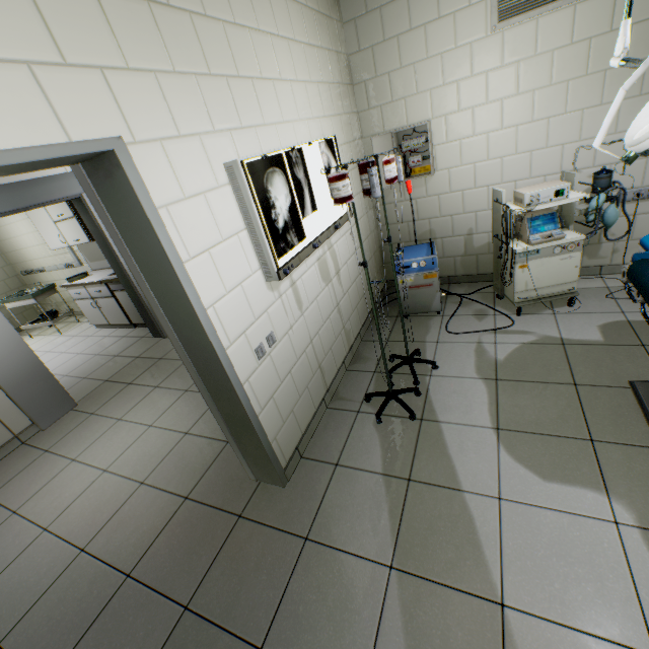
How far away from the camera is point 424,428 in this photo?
2.34 metres

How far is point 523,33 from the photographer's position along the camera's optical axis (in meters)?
2.74

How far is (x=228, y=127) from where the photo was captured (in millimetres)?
1772

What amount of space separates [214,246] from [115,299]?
15.3 feet

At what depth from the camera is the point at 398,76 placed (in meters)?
3.22

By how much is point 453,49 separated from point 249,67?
2152 mm

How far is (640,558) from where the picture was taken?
145 cm

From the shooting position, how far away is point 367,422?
2.52m

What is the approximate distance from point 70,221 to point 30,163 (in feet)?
16.4

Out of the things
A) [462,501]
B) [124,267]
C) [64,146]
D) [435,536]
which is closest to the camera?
[64,146]

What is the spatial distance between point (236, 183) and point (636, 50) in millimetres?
3346

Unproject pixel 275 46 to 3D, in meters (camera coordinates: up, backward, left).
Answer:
(1.86, -2.17, 0.33)

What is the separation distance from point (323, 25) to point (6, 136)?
2.90 metres

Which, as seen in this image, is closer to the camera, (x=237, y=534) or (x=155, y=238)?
(x=155, y=238)

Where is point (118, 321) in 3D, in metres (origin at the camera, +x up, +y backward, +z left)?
(0.04, -5.68, 3.61)

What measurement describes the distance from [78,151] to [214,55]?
102 cm

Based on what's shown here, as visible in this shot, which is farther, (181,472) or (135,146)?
(181,472)

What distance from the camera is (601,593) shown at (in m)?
1.39

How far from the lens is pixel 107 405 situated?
3.70m

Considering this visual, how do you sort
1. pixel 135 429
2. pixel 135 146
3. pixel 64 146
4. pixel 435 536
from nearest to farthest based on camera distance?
pixel 64 146
pixel 135 146
pixel 435 536
pixel 135 429

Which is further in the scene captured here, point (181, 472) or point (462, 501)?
point (181, 472)

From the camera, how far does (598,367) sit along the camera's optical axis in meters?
2.41

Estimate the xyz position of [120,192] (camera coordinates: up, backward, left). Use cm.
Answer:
(54, -132, 83)
